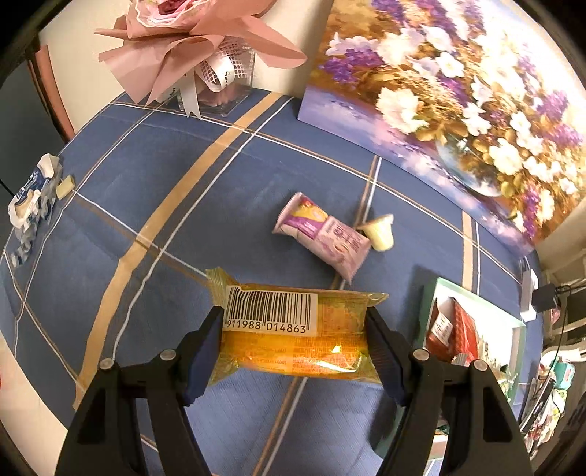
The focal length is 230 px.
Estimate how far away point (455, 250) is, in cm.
29.5
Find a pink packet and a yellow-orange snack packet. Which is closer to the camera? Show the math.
Pink packet: pixel (322, 233), depth ~ 22.6 cm
Yellow-orange snack packet: pixel (318, 338), depth ~ 9.8 cm
Depths: 9.8 < 22.6
Closer to the camera: yellow-orange snack packet
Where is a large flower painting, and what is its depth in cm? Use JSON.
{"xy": [389, 71], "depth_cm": 22.5}
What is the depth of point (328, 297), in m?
0.107
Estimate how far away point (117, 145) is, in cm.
28.1
